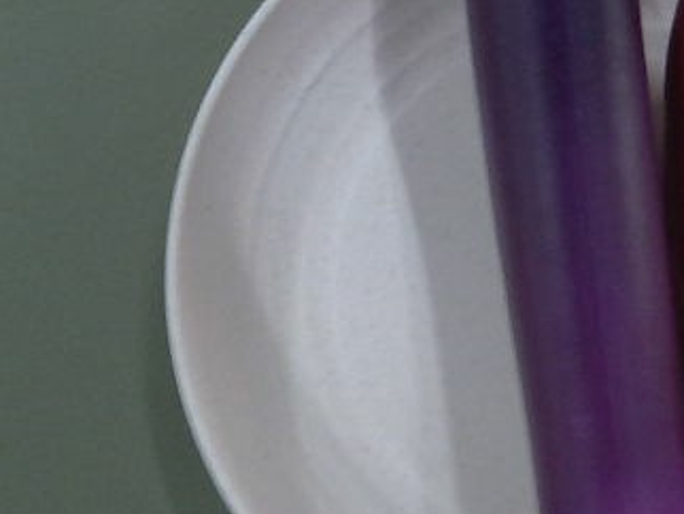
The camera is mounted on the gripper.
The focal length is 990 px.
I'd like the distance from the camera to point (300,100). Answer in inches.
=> approximately 10.2in
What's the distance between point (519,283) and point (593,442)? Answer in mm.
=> approximately 41mm
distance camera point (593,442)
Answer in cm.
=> approximately 21.9cm
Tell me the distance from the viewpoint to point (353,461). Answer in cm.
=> approximately 26.1cm
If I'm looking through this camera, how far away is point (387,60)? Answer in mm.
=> approximately 264mm
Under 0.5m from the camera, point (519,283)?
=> yep
